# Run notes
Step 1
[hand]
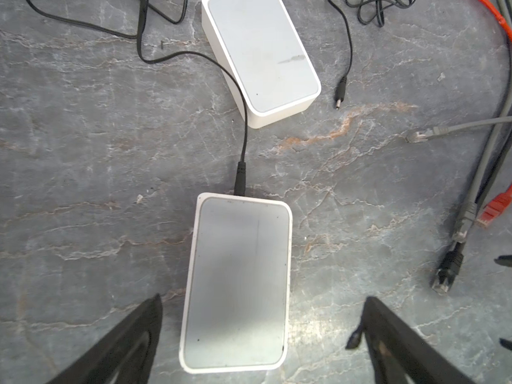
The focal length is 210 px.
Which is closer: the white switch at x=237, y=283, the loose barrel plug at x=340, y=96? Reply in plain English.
The white switch is in front.
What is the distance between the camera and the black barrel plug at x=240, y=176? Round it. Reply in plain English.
The black barrel plug at x=240, y=176 sits about 0.16 m away.
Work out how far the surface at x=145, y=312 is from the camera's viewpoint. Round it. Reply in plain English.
0.08 m from the camera.
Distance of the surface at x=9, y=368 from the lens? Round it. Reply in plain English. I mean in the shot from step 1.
0.13 m or so.
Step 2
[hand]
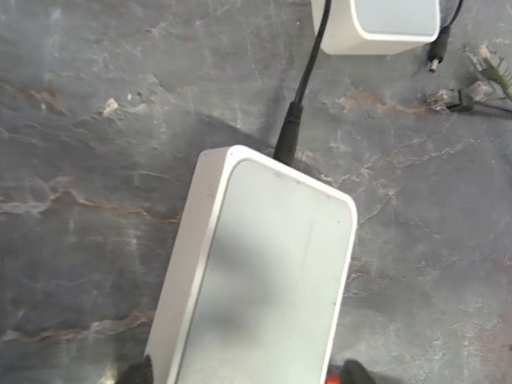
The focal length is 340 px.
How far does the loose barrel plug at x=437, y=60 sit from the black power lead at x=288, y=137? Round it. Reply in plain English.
0.14 m or so.
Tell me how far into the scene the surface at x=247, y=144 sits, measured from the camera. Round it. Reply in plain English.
Depth: 0.14 m.
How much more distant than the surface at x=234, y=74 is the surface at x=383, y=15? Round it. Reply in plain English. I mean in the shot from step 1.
0.08 m more distance.
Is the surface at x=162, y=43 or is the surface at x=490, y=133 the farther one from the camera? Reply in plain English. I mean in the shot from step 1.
The surface at x=490, y=133 is further away.
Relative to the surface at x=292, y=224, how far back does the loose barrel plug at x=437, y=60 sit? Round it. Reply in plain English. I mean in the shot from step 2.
The loose barrel plug at x=437, y=60 sits 0.09 m further back.
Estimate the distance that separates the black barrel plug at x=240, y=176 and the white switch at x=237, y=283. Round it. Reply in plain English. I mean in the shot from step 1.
I get 0.07 m.
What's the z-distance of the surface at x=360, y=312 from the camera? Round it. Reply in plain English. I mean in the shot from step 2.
Roughly 0.19 m from the viewpoint.
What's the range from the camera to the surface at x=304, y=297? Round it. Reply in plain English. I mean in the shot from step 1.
It's about 0.18 m away.
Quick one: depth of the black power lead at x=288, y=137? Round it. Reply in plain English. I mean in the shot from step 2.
Close to 0.14 m.
